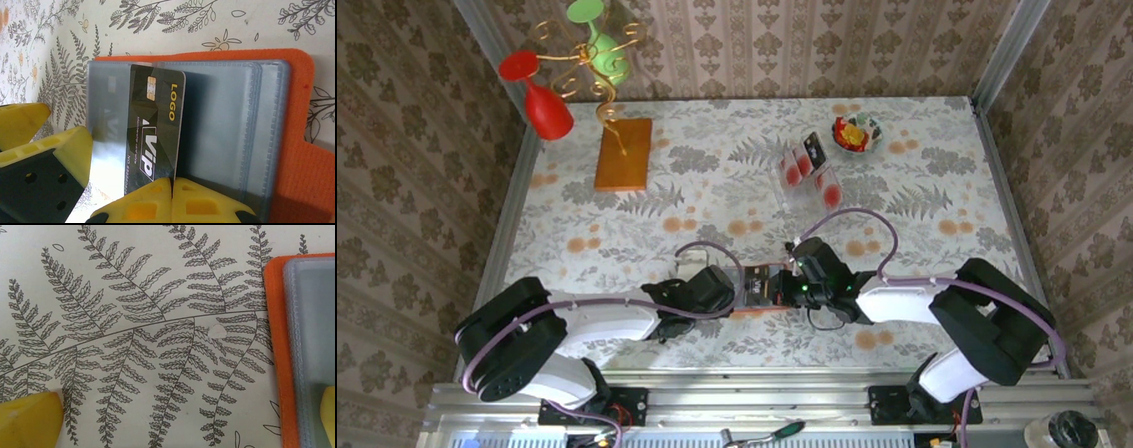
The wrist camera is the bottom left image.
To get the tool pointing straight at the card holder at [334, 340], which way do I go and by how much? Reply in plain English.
Needs 5.4 cm to the right and 1.8 cm up to point at the card holder at [334, 340].

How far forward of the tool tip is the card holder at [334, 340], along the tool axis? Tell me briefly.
The card holder at [334, 340] is 1.3 cm ahead.

